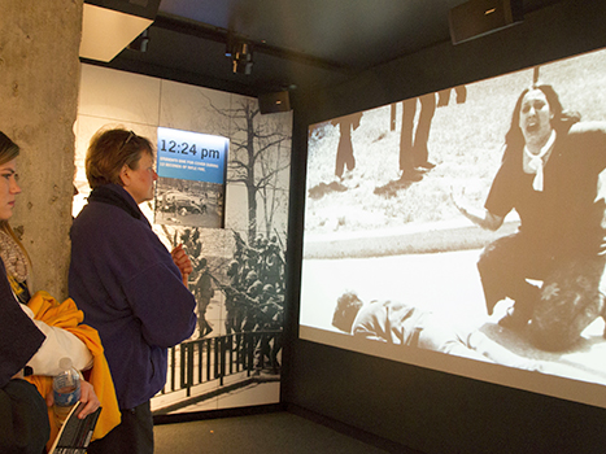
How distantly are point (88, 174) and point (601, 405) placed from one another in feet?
9.80

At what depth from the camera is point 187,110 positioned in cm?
496

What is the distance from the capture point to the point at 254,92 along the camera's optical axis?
18.0 ft

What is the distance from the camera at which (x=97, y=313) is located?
5.37ft

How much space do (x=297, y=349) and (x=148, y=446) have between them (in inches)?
151

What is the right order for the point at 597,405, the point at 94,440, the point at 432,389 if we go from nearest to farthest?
the point at 94,440
the point at 597,405
the point at 432,389

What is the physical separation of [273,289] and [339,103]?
1.97m

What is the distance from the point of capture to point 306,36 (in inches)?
168

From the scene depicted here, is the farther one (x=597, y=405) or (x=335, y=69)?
(x=335, y=69)

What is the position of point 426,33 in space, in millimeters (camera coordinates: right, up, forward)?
(926, 1473, 4140)

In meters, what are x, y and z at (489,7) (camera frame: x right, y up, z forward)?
(1.09, 1.30, 3.26)

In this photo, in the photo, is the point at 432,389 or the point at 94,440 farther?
the point at 432,389

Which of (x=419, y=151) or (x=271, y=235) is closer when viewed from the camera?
(x=419, y=151)

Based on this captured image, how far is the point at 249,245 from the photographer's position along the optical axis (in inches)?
208

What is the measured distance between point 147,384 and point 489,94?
3173 mm

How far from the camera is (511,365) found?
11.6ft

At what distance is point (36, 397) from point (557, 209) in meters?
3.24

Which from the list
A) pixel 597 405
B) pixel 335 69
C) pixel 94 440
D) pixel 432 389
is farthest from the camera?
pixel 335 69

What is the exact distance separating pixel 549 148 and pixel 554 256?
2.21 ft

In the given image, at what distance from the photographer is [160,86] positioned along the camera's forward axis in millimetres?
4824

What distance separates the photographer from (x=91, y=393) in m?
1.11

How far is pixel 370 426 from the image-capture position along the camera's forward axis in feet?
14.7

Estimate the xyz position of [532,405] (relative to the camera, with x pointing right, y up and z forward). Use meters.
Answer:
(1.42, -1.11, 3.45)
